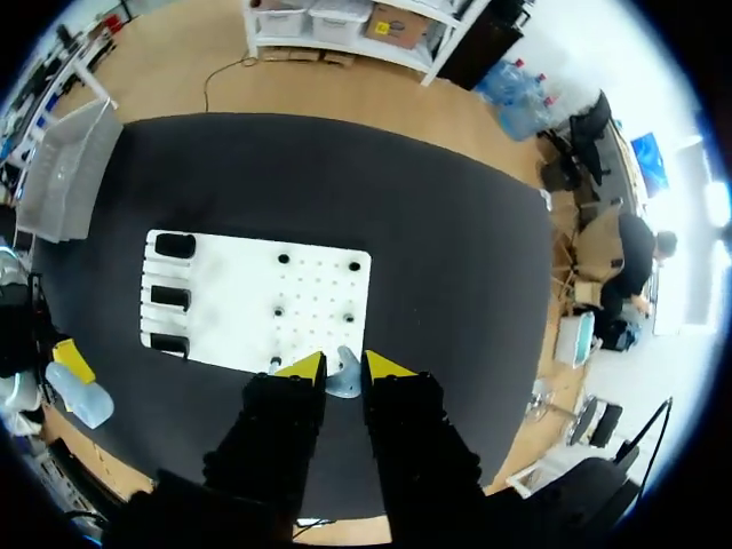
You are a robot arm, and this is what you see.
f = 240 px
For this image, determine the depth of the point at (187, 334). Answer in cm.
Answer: ~23.9 cm.
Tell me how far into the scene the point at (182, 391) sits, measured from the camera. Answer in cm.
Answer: ~23.5 cm.
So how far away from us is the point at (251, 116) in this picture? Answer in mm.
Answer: ~276 mm.
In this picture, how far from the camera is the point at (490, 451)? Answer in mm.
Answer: ~313 mm.
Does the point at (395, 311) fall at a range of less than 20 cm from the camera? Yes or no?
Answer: No.
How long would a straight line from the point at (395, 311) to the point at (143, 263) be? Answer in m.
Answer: ~0.340 m.
